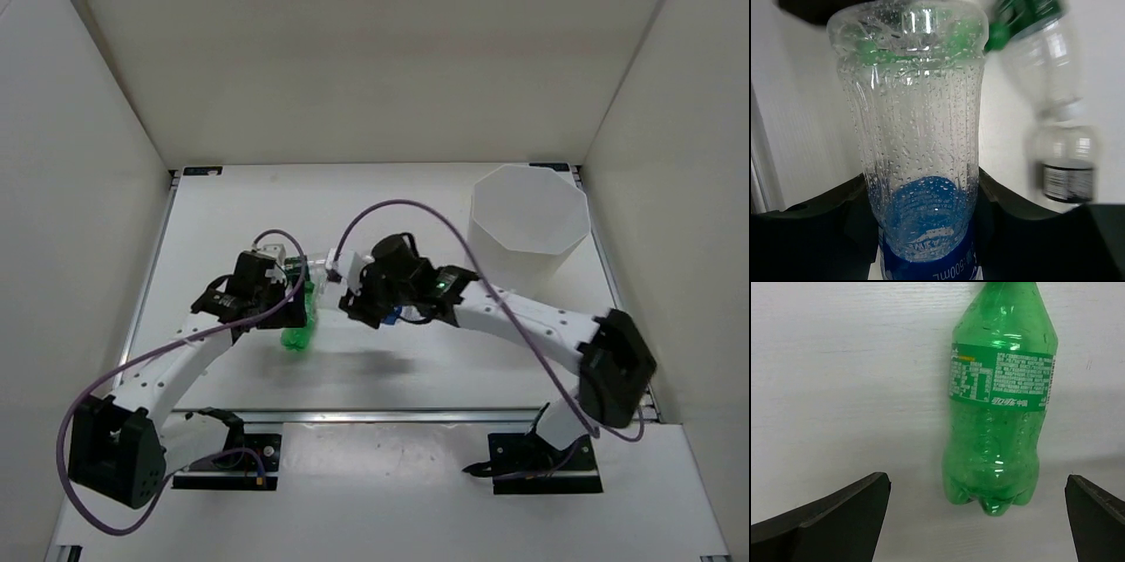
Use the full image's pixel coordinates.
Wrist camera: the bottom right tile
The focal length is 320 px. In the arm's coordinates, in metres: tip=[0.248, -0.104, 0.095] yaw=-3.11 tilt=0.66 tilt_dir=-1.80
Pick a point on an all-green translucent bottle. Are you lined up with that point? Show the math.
All-green translucent bottle: pixel (998, 409)
Going straight down, the gripper lands at: (964, 455)
Offset right in the image ≈ 0.017 m
Offset up in the image ≈ 0.028 m
Image right, in the arm's axes = (cos(yaw), sin(yaw)) = (cos(-3.11), sin(-3.11)) = (-1.000, -0.032)
Image up, in the arm's axes = (-sin(yaw), cos(yaw)) = (0.032, -1.000)
Move = offset right · image right + offset up · image up = 0.017 · (-1.000, -0.032) + 0.028 · (0.032, -1.000) = (-0.016, -0.029) m
Goal = tip + move = (0.248, -0.104) + (-0.016, -0.029) = (0.232, -0.133) m
Distance to move = √((-0.016)² + (-0.029)²) = 0.033 m
Lined up (within 0.02 m)? 0.033 ≥ 0.02, so no
